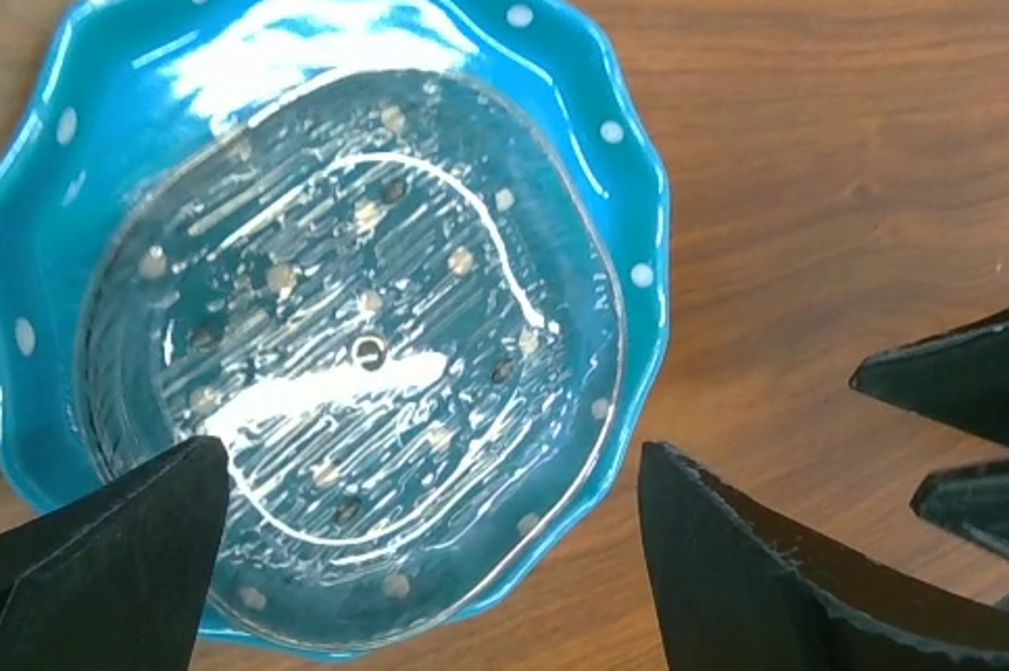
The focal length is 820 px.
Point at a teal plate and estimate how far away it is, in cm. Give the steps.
Position in the image: (395, 213)
Endpoints: (46, 59), (611, 483)
Span in the image = sqrt((611 - 46)**2 + (483 - 59)**2) = 706 px
Actual span ~ 19.5 cm
Distance from the camera = focal length * actual span / span in the image = 820 * 19.5 / 706 = 22.6 cm
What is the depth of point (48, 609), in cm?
8.5
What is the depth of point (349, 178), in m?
0.215
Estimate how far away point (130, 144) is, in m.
0.187
